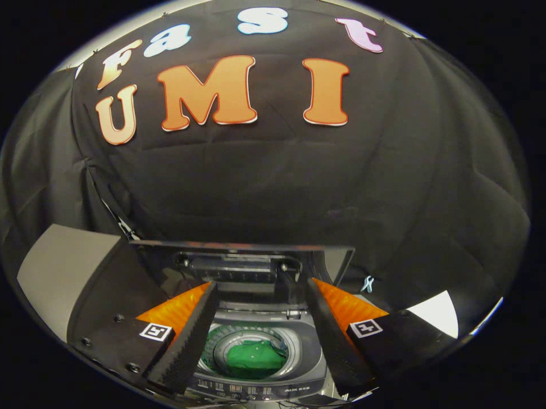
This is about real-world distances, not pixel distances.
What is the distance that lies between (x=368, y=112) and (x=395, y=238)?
2.299ft

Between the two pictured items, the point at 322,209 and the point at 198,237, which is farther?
the point at 198,237

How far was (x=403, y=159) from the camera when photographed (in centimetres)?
62.1

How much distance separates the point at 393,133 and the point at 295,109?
405 mm

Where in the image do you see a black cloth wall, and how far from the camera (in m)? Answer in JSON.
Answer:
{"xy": [263, 181], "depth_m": 0.733}

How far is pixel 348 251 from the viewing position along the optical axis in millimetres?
255

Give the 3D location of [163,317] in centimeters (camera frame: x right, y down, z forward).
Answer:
(-6.4, 7.6, 7.6)

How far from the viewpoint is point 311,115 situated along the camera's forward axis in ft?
1.906

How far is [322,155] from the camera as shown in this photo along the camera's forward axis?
663mm

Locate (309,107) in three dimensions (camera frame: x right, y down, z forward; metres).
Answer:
(0.132, -0.394, 0.565)

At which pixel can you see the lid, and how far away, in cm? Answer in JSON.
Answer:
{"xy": [240, 264], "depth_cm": 25.0}

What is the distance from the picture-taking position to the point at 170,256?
26.1 cm

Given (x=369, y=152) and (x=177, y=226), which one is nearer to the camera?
(x=369, y=152)

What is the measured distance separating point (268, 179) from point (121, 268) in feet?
1.991

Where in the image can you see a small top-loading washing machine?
(311, 363)

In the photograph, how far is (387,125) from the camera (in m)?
0.567

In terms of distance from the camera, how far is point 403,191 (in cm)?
68.8

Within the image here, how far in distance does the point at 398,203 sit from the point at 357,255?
1.349 ft

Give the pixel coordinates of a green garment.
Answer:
(255, 359)

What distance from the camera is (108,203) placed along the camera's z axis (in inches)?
33.30

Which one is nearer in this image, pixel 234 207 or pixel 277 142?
pixel 277 142
